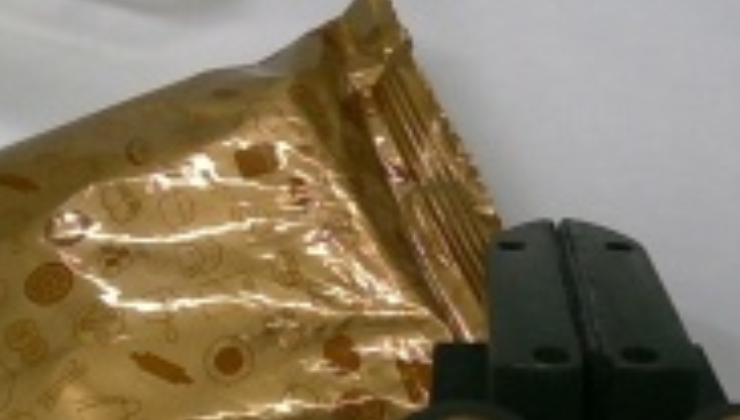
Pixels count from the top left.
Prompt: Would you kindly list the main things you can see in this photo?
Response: A gold packet, black gripper jaws and a white surface.

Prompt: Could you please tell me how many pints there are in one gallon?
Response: There are eight pints in one gallon.

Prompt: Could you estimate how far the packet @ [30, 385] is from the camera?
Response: 102 mm

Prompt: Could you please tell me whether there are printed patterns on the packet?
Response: Yes, there are.

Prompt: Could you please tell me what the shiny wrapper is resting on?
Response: A plain white surface.

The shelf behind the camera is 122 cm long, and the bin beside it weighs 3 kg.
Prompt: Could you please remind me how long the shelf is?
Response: The shelf is 122 cm long.

